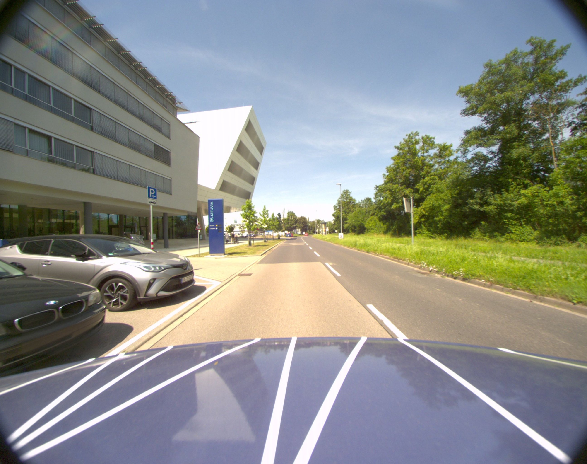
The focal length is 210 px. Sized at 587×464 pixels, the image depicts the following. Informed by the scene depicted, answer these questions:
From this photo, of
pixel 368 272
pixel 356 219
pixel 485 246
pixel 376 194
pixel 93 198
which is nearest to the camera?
pixel 368 272

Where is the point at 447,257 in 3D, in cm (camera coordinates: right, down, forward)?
(631, 94, 849)

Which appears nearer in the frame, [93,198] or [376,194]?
[93,198]

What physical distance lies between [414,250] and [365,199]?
6459 centimetres

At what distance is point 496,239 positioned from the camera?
59.7 feet

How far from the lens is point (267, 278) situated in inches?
311

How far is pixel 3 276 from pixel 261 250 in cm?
1589

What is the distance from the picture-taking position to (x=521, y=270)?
18.6 feet

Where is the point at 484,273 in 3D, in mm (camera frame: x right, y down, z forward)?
(5656, 1164, 6143)

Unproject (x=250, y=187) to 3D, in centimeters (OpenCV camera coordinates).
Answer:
(-1069, -1132, 5037)

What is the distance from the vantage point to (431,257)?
8.42 m

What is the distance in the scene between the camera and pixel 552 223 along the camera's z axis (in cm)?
1461

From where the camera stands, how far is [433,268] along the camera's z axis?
318 inches

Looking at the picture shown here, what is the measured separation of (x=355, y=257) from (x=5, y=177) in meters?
20.1

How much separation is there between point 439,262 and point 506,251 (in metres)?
7.07

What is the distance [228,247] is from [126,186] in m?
10.9

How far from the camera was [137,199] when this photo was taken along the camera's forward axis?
19.4 metres

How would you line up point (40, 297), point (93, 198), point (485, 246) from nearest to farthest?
1. point (40, 297)
2. point (485, 246)
3. point (93, 198)

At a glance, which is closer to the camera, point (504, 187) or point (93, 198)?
point (93, 198)

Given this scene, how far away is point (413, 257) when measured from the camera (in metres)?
9.56

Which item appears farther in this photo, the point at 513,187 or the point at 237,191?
the point at 237,191

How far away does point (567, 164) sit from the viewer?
12.9m

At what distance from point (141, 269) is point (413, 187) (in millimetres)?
39789
